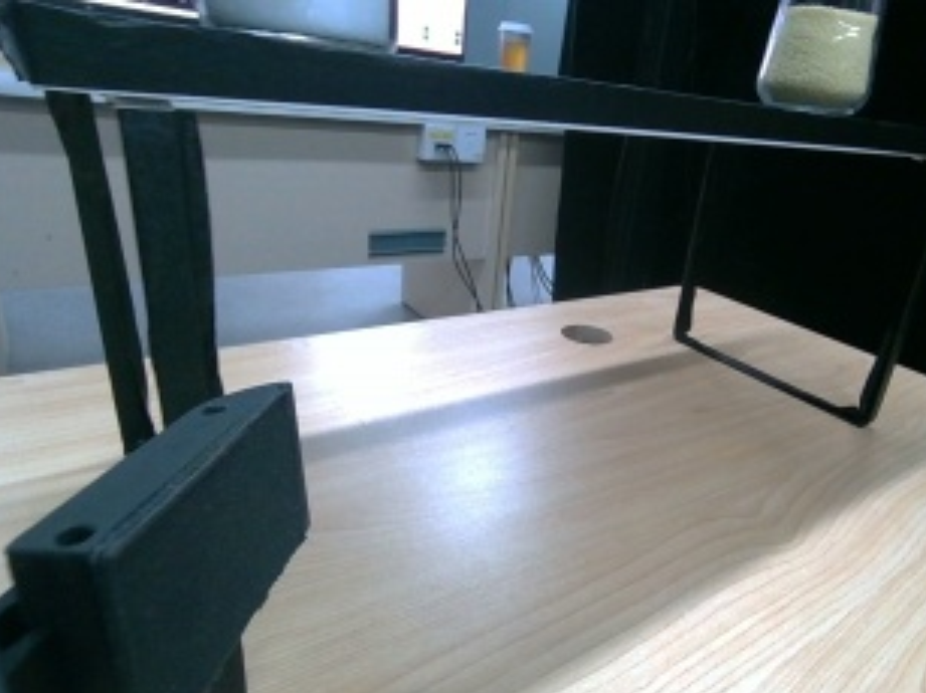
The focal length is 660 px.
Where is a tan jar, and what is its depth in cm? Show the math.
Location: (818, 52)
Opposite edges: (767, 48), (872, 60)
Size in pixels = sqrt((872 - 767)^2 + (60 - 48)^2) = 106 px
True size ≈ 6.6 cm
Depth = focal length * true size / size in pixels = 660 * 6.6 / 106 = 41.1 cm
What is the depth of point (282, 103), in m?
0.204
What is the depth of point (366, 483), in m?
0.447
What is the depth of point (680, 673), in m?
0.325
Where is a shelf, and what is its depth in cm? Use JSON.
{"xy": [484, 97], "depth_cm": 24.4}
